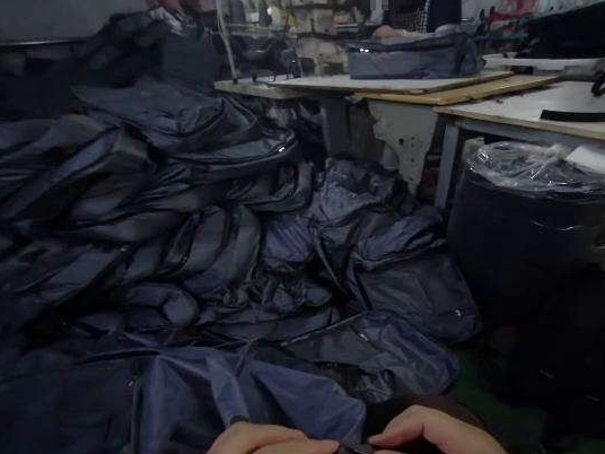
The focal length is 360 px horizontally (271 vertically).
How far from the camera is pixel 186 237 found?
123.8 centimetres

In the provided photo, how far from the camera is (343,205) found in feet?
4.04

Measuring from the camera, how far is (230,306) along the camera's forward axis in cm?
110.5

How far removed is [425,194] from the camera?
4.475ft

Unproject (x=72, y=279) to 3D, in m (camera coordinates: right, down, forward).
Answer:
(-0.660, 0.217, 1.159)

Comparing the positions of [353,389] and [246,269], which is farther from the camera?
[246,269]

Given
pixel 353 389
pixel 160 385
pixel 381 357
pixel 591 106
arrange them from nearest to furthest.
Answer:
pixel 160 385 < pixel 353 389 < pixel 381 357 < pixel 591 106

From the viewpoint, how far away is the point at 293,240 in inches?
50.16

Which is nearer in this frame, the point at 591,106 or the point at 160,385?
the point at 160,385

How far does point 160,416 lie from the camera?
294 millimetres

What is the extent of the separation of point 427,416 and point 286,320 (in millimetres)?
966

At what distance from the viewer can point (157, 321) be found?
3.781 feet

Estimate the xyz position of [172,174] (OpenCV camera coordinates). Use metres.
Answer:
(-0.370, -0.189, 1.227)

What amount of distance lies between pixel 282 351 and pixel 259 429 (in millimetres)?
286

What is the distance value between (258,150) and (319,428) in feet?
4.08

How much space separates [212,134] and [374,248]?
0.74 metres

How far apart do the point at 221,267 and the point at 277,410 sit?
90.7 centimetres

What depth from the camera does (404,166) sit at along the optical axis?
1.38 meters

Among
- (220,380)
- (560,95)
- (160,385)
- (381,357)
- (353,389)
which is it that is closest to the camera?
(220,380)

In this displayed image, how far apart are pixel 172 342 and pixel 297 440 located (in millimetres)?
858

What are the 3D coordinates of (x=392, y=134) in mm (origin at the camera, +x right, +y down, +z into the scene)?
(320, -414, 1336)

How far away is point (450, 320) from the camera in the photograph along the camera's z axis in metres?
1.02

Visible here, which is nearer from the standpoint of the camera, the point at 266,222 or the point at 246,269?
the point at 246,269
